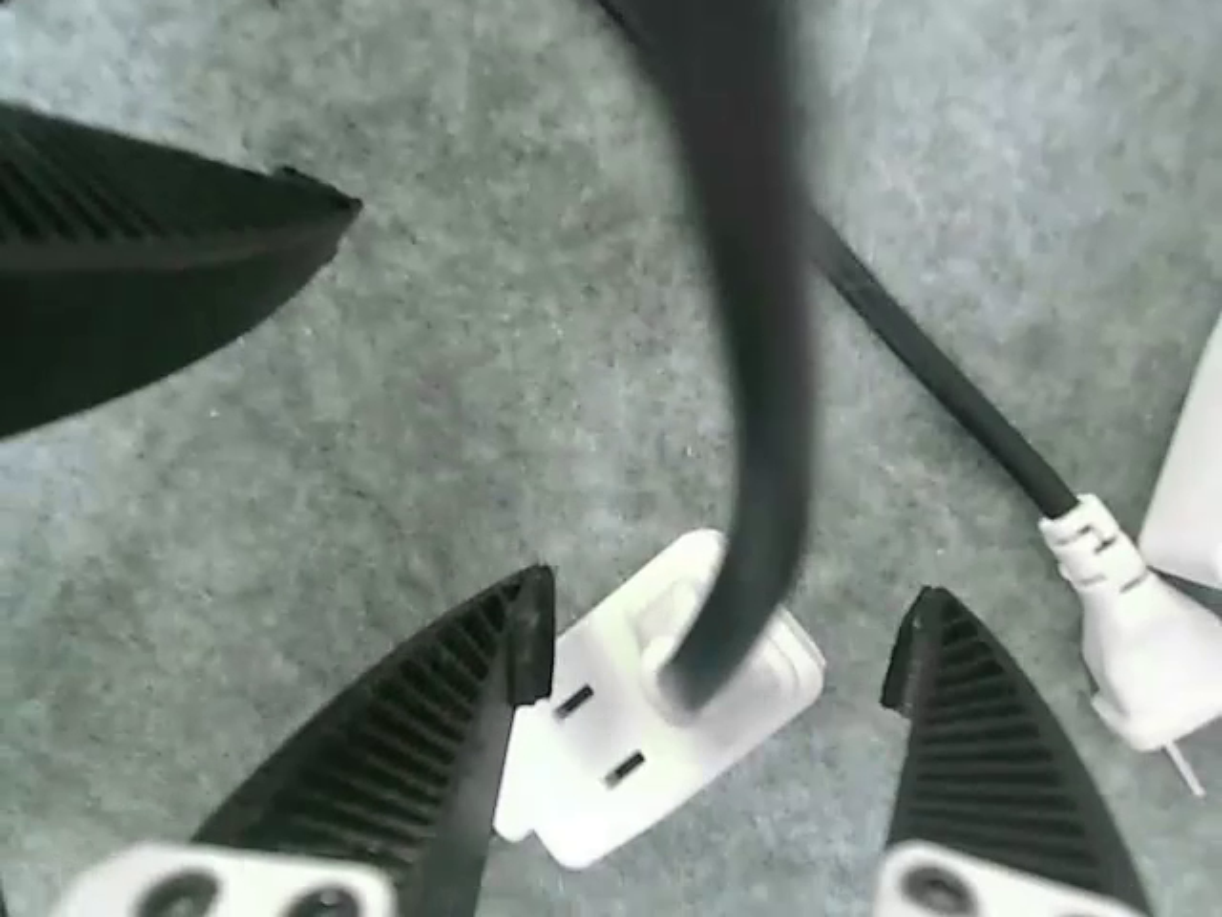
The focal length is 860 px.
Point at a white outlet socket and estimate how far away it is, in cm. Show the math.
Location: (640, 747)
Endpoints: (567, 628), (699, 789)
Size in the image = √((699 − 567)² + (789 − 628)²) = 208 px
Actual size ≈ 3.3 cm
Depth = focal length × actual size ÷ size in the image = 860 × 3.3 ÷ 208 = 13.6 cm
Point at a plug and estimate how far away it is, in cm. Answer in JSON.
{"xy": [1127, 619], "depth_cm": 13.0}
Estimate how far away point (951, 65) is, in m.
0.124
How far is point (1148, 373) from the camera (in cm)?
13.2
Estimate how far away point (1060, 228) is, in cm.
12.9
